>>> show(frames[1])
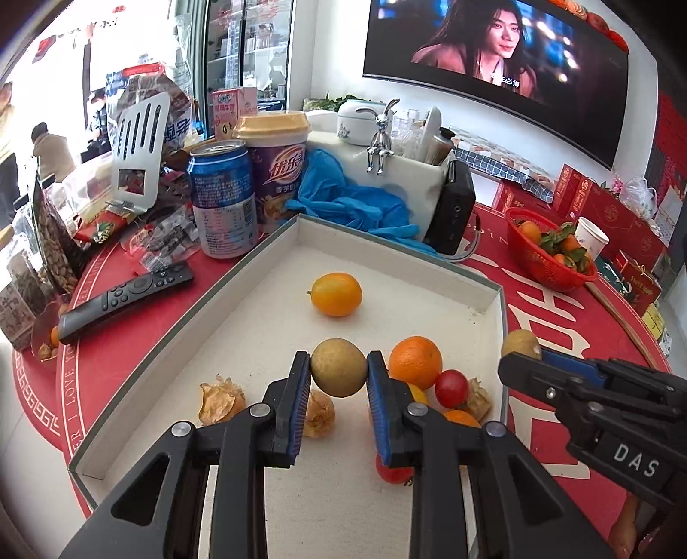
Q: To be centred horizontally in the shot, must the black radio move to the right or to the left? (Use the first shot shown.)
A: Left
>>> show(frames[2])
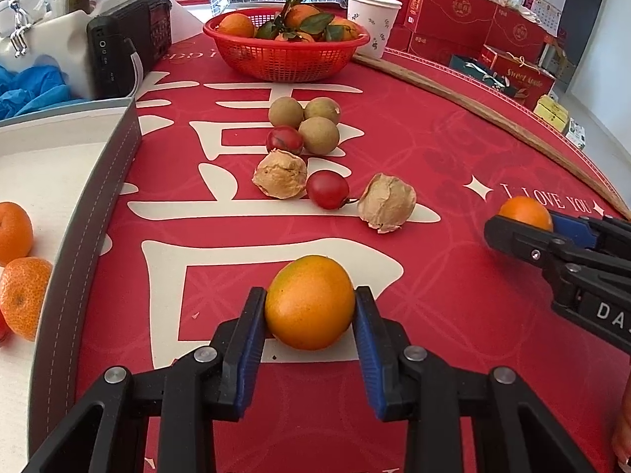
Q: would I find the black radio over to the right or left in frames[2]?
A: Left
